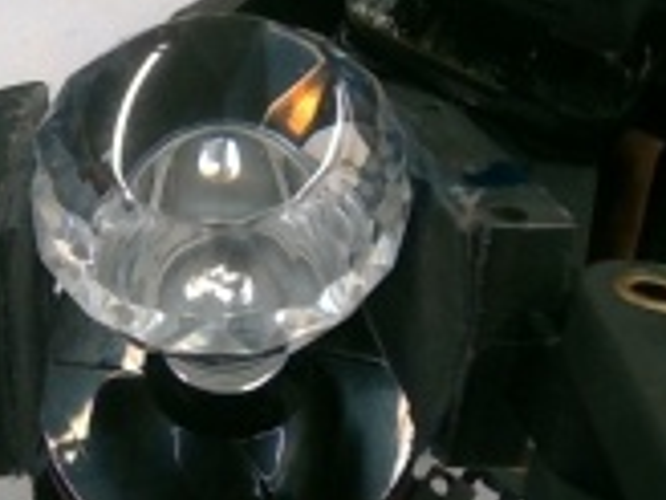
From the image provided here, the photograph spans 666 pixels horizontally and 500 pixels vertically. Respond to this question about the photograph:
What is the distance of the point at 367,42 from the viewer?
0.15m

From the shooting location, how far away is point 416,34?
0.15 m

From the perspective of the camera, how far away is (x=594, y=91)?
5.54 inches

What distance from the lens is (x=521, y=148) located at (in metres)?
0.15

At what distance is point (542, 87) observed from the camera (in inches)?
5.59

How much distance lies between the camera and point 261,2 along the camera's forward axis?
0.15 metres

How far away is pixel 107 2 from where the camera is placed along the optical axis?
373 millimetres

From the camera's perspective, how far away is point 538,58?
0.470 ft
